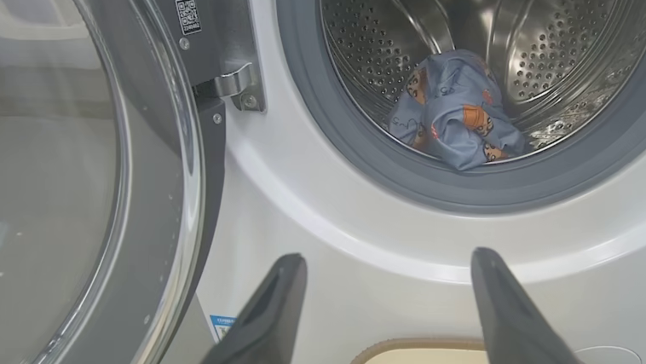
1. camera to point 427,191 distance pls
~36.8 cm
2. camera to point 293,184 distance pls
~38.7 cm
3. camera to point 471,210 distance pls
~36.8 cm
4. camera to point 197,3 distance pls
~27.0 cm
5. camera to point 294,123 distance pls
~35.6 cm
